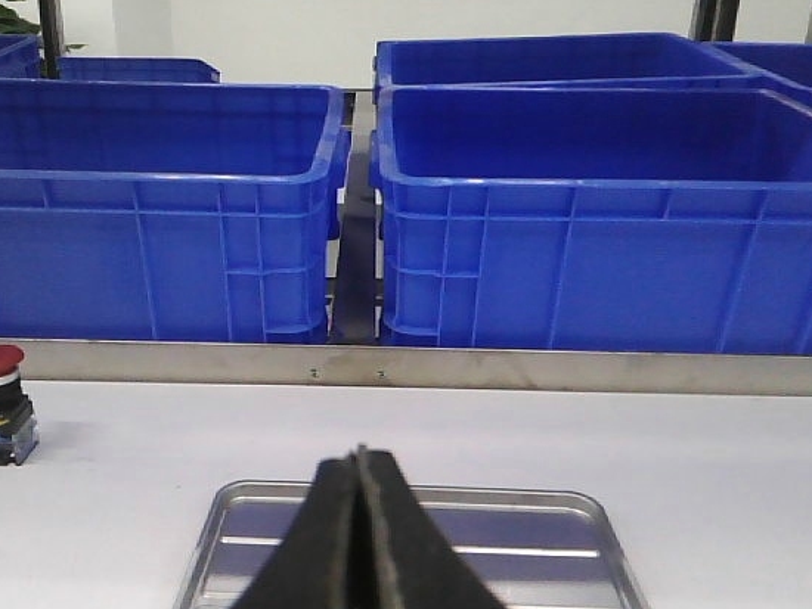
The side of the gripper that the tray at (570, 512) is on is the right.
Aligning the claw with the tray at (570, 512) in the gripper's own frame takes 13.3 cm to the right and 20.1 cm down.
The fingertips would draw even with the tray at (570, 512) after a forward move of 27.8 cm.
